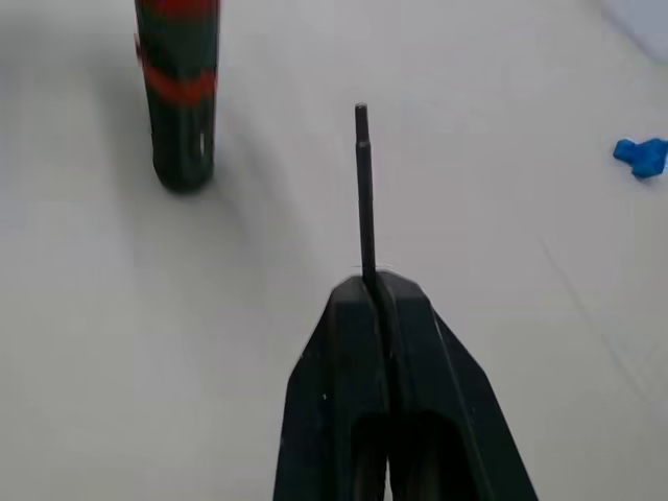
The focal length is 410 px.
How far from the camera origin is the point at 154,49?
0.17 m

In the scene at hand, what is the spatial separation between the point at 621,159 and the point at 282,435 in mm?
426

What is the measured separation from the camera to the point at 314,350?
2.80 inches

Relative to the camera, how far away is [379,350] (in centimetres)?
6.6

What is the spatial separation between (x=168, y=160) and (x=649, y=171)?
15.73 inches

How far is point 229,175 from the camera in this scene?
248 millimetres

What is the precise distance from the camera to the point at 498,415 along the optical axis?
61 mm

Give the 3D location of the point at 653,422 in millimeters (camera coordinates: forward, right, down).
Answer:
(239, 190, 100)

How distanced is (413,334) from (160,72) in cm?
17.0

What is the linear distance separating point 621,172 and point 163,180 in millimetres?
374

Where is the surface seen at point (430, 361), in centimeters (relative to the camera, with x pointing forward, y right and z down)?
(6.4, 1.6, 1.7)

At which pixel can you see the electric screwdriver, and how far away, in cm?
(177, 93), 18.8 cm

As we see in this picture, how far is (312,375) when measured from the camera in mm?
67

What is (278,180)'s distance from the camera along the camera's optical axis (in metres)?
0.25

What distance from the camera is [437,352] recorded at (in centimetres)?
6.6
